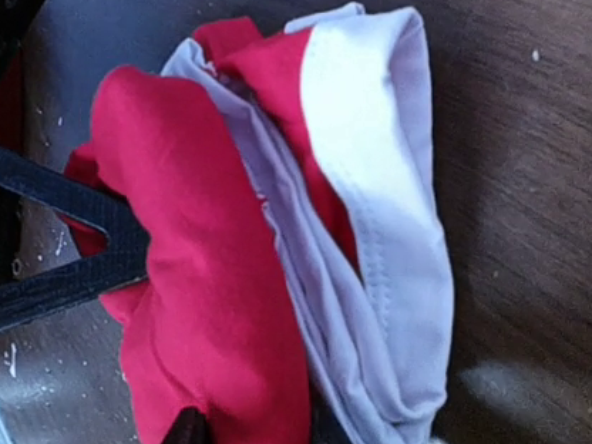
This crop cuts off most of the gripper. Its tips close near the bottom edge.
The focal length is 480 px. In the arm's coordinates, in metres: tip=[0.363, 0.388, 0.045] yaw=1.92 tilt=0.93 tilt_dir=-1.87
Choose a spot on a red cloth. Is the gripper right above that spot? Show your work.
Red cloth: at (214, 343)
Where the gripper would land: (337, 392)
Error right in the image ≈ 0.006 m, after correcting for the viewing angle (in raw pixels, the point is left of the landing spot)
Error up in the image ≈ 0.023 m
Image right, in the arm's axes = (cos(yaw), sin(yaw)) = (cos(1.92), sin(1.92)) = (-0.342, 0.940)
Image up, in the arm's axes = (-sin(yaw), cos(yaw)) = (-0.940, -0.342)
Move = error right × image right + error up × image up = 0.006 × (-0.342, 0.940) + 0.023 × (-0.940, -0.342) = (-0.024, -0.002) m
Target = tip + move = (0.363, 0.388) + (-0.024, -0.002) = (0.339, 0.386) m
Distance to move = √((-0.024)² + (-0.002)²) = 0.024 m
Lined up (within 0.02 m)? 0.024 ≥ 0.02, so no
